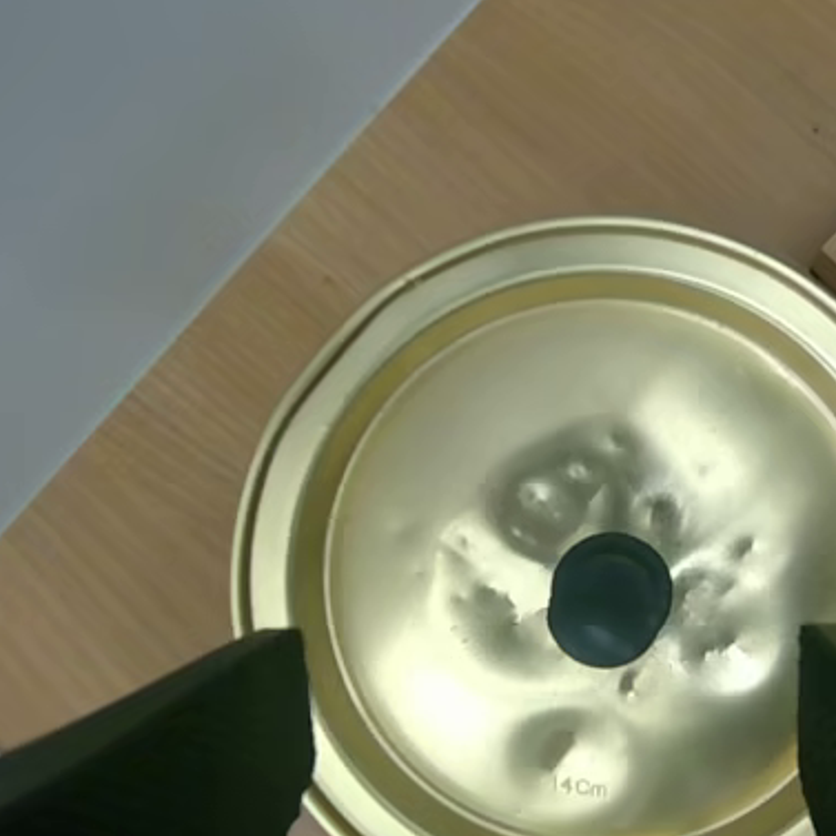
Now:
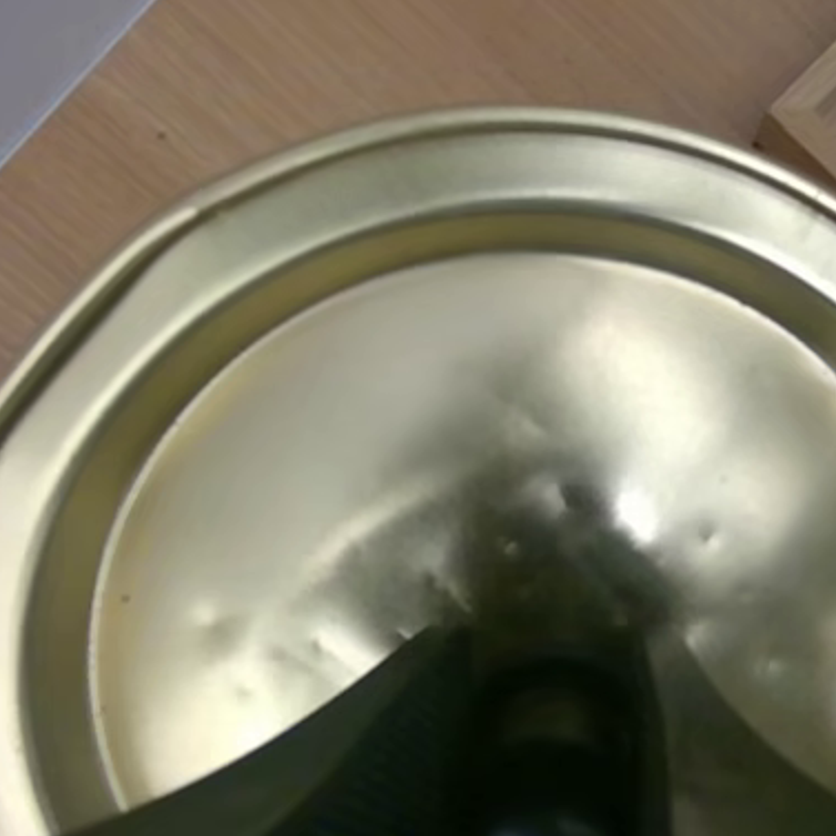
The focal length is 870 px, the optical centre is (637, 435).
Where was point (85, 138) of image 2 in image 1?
[267, 282]
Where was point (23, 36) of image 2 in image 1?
[222, 205]
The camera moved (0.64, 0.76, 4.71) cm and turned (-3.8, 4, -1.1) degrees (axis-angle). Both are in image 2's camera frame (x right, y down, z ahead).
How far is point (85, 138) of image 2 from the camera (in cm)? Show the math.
In image 1: (267, 282)
Lens distortion: too large to triangulate
Depth by eye ≈ 24.1 cm
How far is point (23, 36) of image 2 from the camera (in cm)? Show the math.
In image 1: (222, 205)
Lens distortion: too large to triangulate
Depth by eye ≈ 24.1 cm
